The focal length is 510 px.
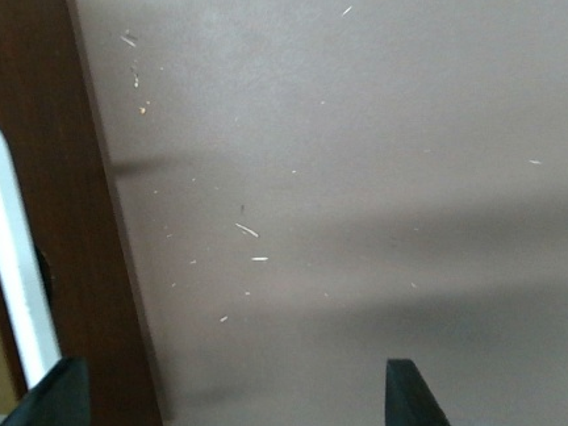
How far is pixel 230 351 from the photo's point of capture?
1.176ft

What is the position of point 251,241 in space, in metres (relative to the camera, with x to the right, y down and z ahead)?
(-0.022, 0.018, 0.341)

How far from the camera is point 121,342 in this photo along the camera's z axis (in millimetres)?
325

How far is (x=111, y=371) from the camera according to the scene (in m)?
0.305

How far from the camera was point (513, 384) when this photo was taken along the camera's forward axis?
0.339 metres

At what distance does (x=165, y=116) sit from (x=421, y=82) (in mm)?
163

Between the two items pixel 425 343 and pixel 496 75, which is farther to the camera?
pixel 425 343

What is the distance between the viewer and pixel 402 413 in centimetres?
13.2

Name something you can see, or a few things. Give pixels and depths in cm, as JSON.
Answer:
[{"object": "handle", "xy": [0, 253], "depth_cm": 18.8}]

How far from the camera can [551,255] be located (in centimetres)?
32.0

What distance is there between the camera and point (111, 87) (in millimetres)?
329

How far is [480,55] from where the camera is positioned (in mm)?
301

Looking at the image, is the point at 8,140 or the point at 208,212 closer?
the point at 8,140

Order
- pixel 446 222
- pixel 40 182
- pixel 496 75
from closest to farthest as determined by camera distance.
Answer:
1. pixel 40 182
2. pixel 496 75
3. pixel 446 222

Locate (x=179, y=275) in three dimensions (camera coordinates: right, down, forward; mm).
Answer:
(-73, 43, 351)

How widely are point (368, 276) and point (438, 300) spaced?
46 millimetres

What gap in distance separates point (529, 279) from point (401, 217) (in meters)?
0.087

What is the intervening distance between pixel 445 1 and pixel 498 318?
0.197 metres
